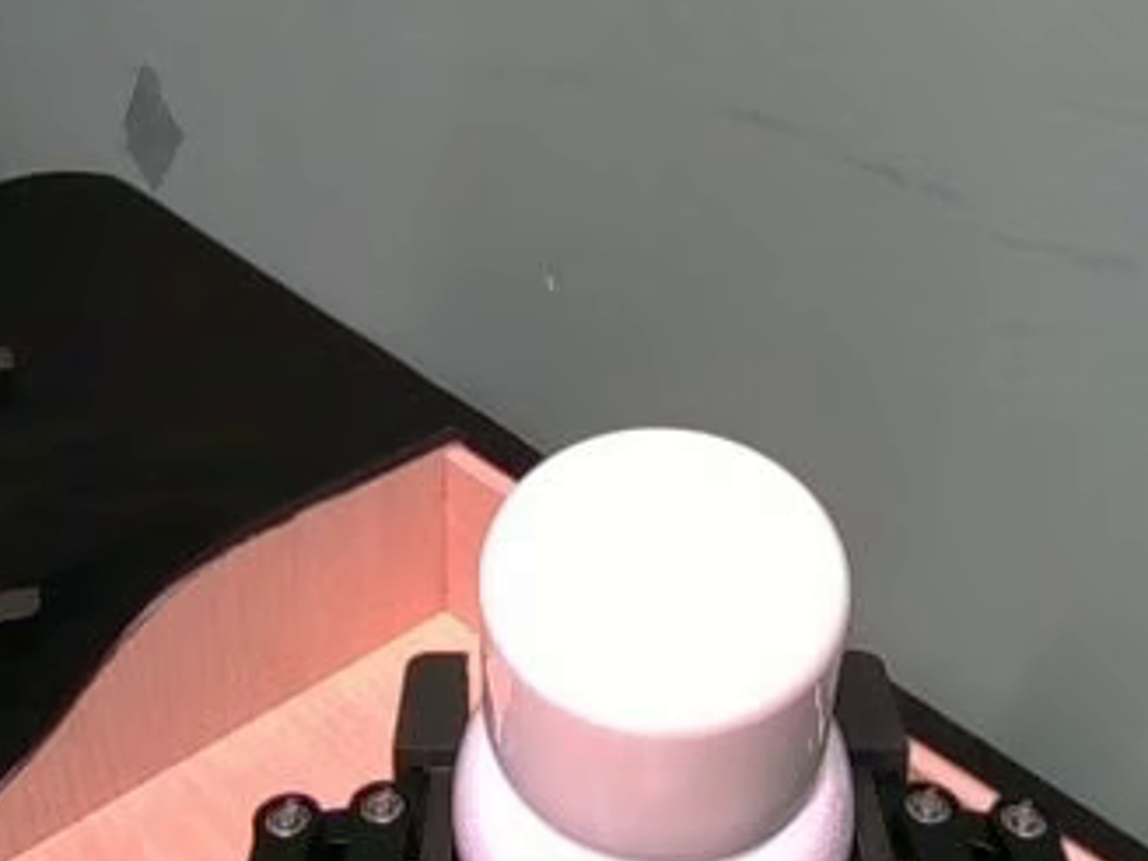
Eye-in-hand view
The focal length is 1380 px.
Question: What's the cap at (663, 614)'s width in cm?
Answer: 3.1

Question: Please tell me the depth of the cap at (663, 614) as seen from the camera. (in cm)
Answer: 12.1

